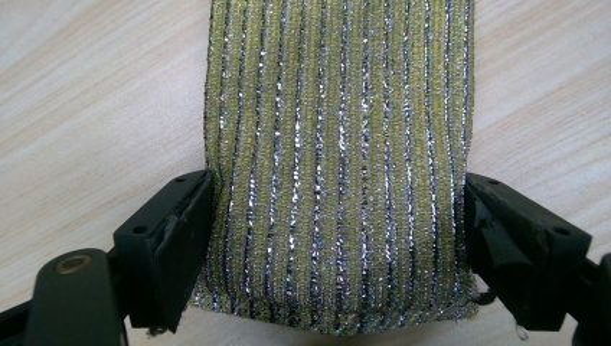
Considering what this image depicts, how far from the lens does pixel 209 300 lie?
9.3 centimetres

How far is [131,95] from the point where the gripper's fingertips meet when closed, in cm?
8.5

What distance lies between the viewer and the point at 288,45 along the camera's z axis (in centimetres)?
9.4

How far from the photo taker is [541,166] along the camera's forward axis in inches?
4.17

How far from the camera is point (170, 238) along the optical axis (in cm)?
6.6

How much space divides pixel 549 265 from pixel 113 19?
15.9 cm

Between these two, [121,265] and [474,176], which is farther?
[474,176]

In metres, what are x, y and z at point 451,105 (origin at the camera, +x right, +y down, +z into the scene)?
(0.042, -0.020, 0.091)

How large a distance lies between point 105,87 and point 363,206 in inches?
4.26

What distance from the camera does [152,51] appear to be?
12.0cm

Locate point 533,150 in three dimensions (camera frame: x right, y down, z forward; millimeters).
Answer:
(78, -8, 106)

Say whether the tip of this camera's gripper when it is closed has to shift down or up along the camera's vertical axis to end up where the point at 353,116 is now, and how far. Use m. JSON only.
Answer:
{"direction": "up", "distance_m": 0.024}

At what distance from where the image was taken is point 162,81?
0.390 ft

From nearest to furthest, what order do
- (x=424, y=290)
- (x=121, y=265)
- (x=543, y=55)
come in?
(x=121, y=265)
(x=424, y=290)
(x=543, y=55)

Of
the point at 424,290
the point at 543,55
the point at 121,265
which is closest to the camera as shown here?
the point at 121,265

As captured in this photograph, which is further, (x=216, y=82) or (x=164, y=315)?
(x=216, y=82)

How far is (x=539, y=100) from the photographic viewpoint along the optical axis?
0.107 meters

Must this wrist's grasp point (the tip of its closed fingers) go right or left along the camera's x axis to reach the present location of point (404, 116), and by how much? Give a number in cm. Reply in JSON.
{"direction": "right", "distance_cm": 1.9}

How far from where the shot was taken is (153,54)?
12.0 centimetres

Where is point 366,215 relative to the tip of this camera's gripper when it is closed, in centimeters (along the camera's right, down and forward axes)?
(0.7, 0.4, -2.6)

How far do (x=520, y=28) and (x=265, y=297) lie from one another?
12.4 centimetres

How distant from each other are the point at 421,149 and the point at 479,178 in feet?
0.059

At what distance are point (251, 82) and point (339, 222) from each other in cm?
4.9

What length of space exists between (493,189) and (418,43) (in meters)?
0.047

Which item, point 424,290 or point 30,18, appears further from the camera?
point 30,18

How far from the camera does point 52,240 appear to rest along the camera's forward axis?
0.119 meters

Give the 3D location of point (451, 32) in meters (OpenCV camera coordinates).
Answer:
(0.043, -0.042, 0.092)
